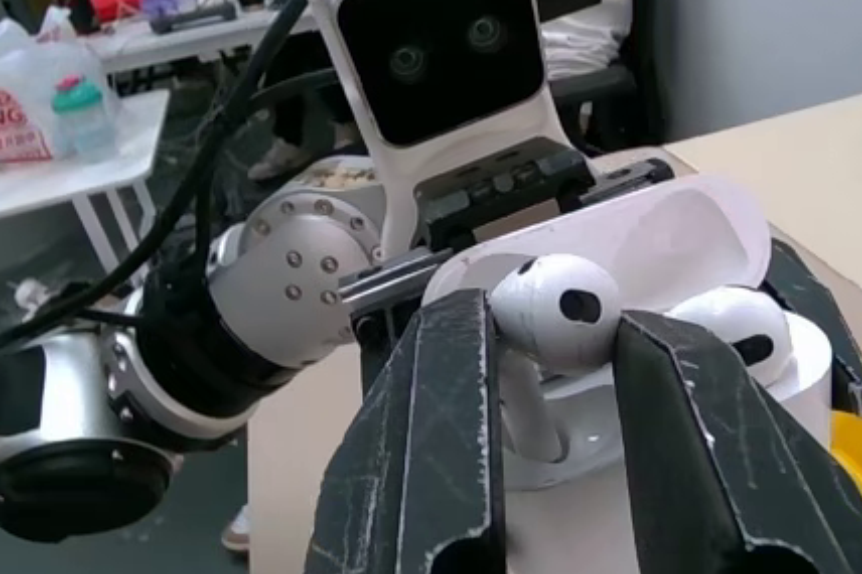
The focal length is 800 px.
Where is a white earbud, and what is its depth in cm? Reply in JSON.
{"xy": [740, 315], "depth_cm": 11.8}
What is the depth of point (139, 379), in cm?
28.5
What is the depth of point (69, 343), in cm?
30.0
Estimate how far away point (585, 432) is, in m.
0.12
